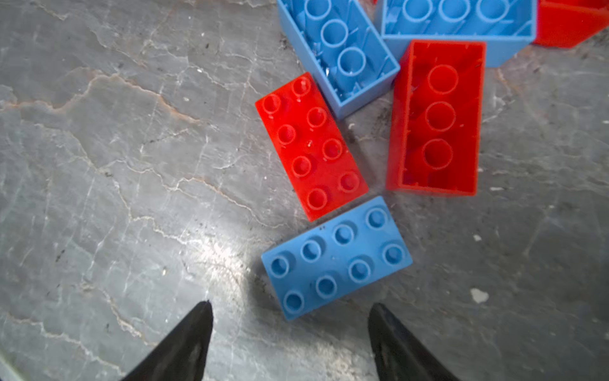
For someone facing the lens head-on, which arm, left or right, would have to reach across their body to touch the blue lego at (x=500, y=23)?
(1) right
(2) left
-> 1
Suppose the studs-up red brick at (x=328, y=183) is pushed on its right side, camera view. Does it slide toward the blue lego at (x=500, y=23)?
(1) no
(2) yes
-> 1
